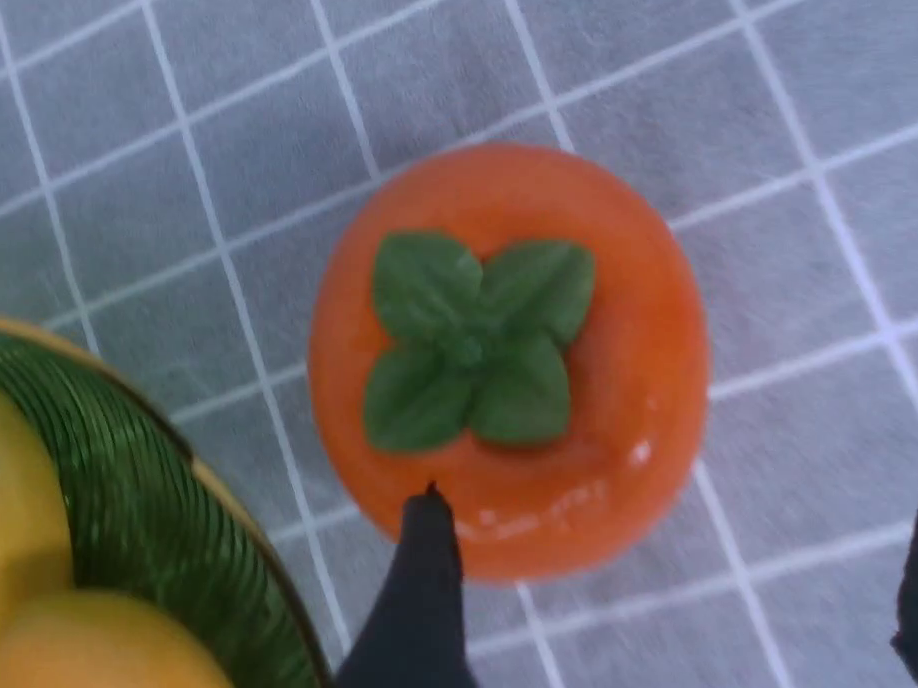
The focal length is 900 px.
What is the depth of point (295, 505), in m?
0.257
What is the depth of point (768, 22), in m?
0.230
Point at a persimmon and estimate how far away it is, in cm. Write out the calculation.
Location: (557, 501)
Edge pixels: (508, 145), (508, 580)
Apparent size = 580 - 145 = 435 px
Actual size ≈ 9.2 cm
Depth = focal length · actual size / apparent size = 900 · 9.2 / 435 = 19.0 cm
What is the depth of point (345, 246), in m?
0.205
